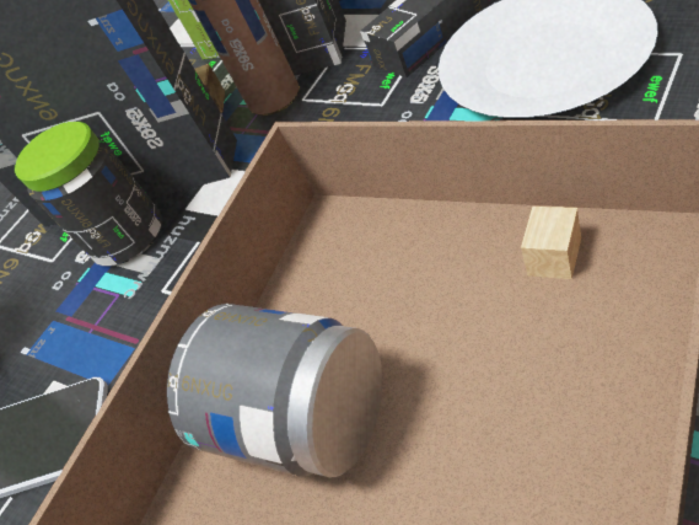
Need depth of the can @ (241, 33) from the camera. Measure in mm.
Answer:
About 604 mm.
Estimate how far from the lens the plate @ (547, 49) is. Measure in mm.
Answer:
About 585 mm.
How far off is the jar @ (275, 389) from whoever took this picture? Measure in mm.
Answer:
About 351 mm.
